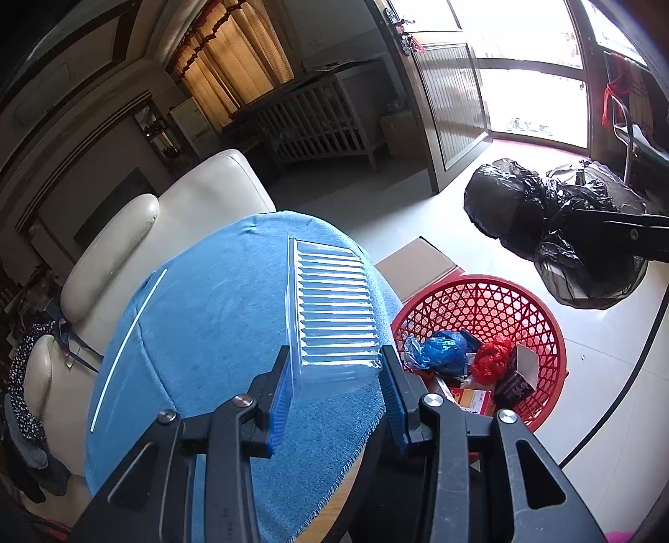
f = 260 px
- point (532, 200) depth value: 3.7 inches
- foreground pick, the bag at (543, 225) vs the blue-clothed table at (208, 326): The bag
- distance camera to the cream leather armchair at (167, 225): 28.5 inches
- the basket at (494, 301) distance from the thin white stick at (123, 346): 34.9 inches
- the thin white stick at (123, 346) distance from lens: 21.2 inches
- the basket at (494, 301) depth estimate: 13.2 inches
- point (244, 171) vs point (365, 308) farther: Point (244, 171)
